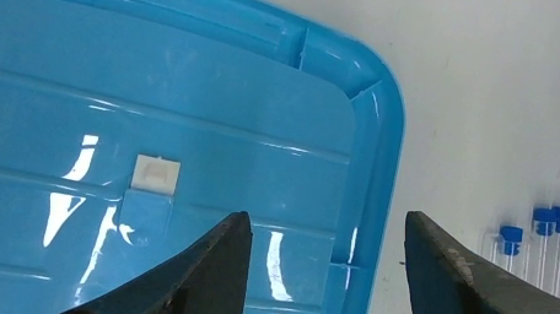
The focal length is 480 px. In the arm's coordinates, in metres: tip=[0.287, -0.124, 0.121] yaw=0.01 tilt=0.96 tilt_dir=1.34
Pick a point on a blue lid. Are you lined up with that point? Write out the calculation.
Blue lid: at (84, 58)
Where the gripper would land, going straight down: (261, 206)
Offset right in the image ≈ -0.082 m
Offset up in the image ≈ 0.070 m
Image right, in the arm's axes = (cos(yaw), sin(yaw)) = (cos(0.01), sin(0.01)) = (1.000, 0.010)
Image up, in the arm's axes = (-sin(yaw), cos(yaw)) = (-0.010, 1.000)
Move = offset right × image right + offset up × image up = -0.082 × (1.000, 0.010) + 0.070 × (-0.010, 1.000) = (-0.083, 0.069) m
New position = tip + move = (0.287, -0.124) + (-0.083, 0.069) = (0.204, -0.055) m
Length of the move = √((-0.083)² + 0.069²) = 0.108 m
Lined up (within 0.02 m)? 0.108 ≥ 0.02, so no
